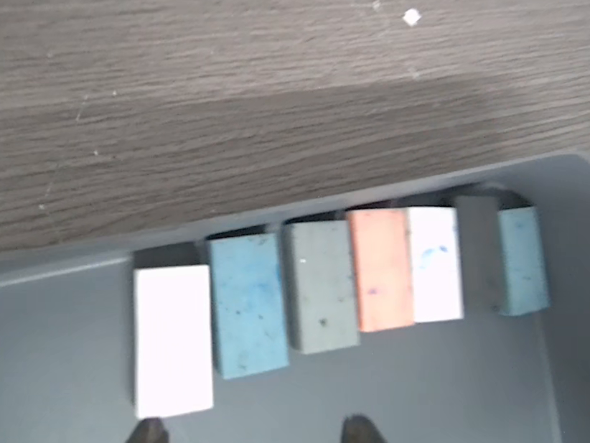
- Can you estimate how wide the white eraser at 173,352 actually is? (in centimetres)
- About 2.5 centimeters, judging by the image.
- Looking at the picture, what's the actual width of the speckled blue eraser at 245,259? (in centimetres)
- About 2.5 centimeters across.
- How far apart, point to point, are the speckled blue eraser at 245,259 and the white eraser at 173,352? (in centimetres)
- Approximately 3.7 centimeters.
- In this picture, how far from the camera is the speckled blue eraser at 245,259? (in centimetres)
- I'd say 16.7 centimeters.
